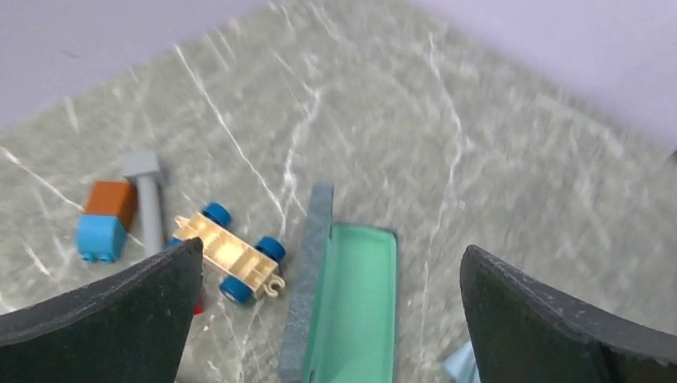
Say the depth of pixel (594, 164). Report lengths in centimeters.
Its depth is about 51.5 centimeters.

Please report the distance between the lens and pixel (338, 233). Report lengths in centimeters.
It's 42.7 centimeters away.

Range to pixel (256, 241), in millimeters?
Somewhere near 430 millimeters.

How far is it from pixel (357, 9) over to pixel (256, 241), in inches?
My estimate is 16.7 inches.

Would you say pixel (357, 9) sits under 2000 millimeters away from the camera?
Yes.

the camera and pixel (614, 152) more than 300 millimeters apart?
Yes.

